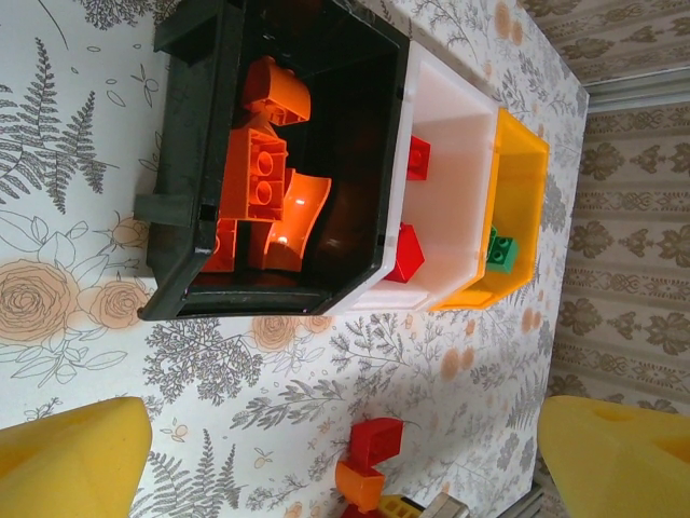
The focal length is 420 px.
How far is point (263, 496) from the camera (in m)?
0.31
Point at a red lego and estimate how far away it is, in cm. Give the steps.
Pixel: (408, 254)
Edges: (400, 282), (415, 234)
Apparent size = √((415 - 400)² + (282 - 234)²) = 50 px
Actual size ≈ 4.1 cm
Depth = focal length × actual size / apparent size = 420 × 4.1 / 50 = 34.4 cm
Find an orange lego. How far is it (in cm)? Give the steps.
Pixel: (274, 92)
Edges: (247, 77), (309, 110)
Apparent size = √((309 - 247)² + (110 - 77)²) = 70 px
Actual size ≈ 4.2 cm
Depth = focal length × actual size / apparent size = 420 × 4.2 / 70 = 25.2 cm
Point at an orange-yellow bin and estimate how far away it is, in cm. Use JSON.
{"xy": [521, 153], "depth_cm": 43.0}
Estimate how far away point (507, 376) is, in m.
0.61
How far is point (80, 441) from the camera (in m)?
0.07
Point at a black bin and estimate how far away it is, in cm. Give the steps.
Pixel: (339, 48)
Edges: (162, 149), (390, 177)
Apparent size = √((390 - 162)² + (177 - 149)²) = 230 px
Actual size ≈ 12.9 cm
Depth = focal length × actual size / apparent size = 420 × 12.9 / 230 = 23.6 cm
